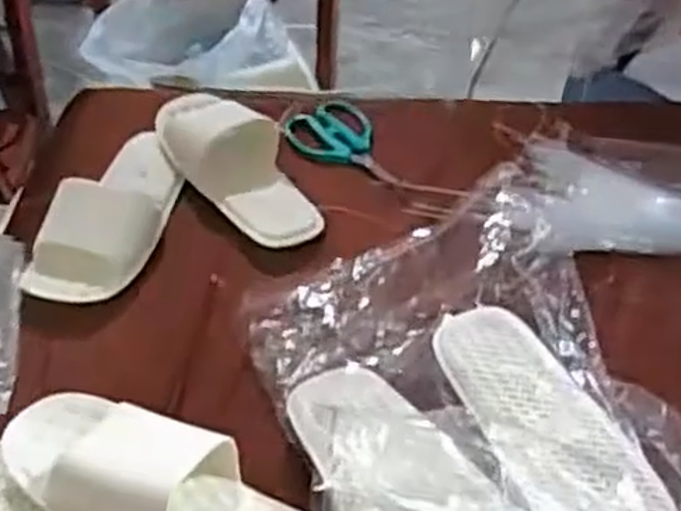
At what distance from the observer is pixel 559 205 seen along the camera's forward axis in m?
0.864

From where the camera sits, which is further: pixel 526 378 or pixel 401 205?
pixel 401 205

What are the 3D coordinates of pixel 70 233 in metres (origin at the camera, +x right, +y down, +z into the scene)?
(-0.244, -0.020, 0.835)

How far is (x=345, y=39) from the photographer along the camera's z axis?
8.557 ft

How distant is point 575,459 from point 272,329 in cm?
25.2

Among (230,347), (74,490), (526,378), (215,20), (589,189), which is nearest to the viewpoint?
(74,490)

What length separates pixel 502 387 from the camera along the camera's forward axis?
0.701 meters

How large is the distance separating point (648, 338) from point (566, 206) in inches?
5.21

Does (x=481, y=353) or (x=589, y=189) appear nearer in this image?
(x=481, y=353)

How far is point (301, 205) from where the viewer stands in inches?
34.97

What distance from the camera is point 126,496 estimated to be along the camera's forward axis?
0.602m

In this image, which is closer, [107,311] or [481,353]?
[481,353]

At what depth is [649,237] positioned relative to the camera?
0.851 metres

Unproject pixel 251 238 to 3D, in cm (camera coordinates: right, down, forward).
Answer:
(-8.2, -1.6, 86.7)

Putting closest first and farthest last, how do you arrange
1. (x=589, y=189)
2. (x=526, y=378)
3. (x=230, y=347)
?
(x=526, y=378), (x=230, y=347), (x=589, y=189)

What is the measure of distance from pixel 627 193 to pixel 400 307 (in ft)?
0.830

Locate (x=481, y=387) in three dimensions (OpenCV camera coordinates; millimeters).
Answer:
(99, 93, 701)

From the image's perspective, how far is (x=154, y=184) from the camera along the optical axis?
0.913 meters

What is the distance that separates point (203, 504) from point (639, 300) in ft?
1.341

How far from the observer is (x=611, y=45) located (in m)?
1.067

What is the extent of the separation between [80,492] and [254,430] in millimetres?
171

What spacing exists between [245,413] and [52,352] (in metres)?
0.191

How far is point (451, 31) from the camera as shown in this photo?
8.586 ft
